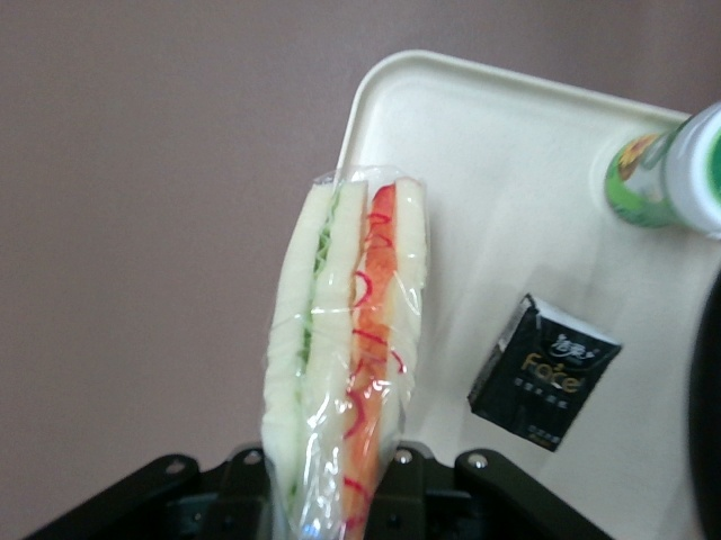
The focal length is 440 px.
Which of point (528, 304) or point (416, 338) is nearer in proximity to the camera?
point (416, 338)

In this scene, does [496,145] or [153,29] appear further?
[153,29]

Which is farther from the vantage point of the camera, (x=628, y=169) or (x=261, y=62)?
(x=261, y=62)

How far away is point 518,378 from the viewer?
0.234 meters

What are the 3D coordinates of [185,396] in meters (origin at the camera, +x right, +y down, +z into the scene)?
(-0.123, 0.087, 0.296)

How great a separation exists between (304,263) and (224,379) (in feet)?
0.578

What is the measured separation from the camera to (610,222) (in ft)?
0.795

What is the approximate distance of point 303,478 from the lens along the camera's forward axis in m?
0.107

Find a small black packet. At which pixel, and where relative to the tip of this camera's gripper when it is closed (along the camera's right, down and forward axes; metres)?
[544, 370], offset (0.105, 0.000, 0.075)

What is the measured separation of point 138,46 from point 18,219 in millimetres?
146

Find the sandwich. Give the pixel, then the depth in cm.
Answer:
(344, 360), 12.4 cm

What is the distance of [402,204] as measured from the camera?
0.557 feet

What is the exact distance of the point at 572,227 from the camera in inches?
9.66

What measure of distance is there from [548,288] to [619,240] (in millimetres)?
47

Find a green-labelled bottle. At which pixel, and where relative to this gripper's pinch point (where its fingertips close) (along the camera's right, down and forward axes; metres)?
(664, 178), offset (0.135, -0.092, 0.025)

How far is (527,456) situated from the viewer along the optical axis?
268mm

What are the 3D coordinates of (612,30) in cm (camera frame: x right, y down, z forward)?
(13.3, -12.9, 23.1)

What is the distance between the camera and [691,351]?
0.247 metres

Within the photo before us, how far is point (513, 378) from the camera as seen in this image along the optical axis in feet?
0.770
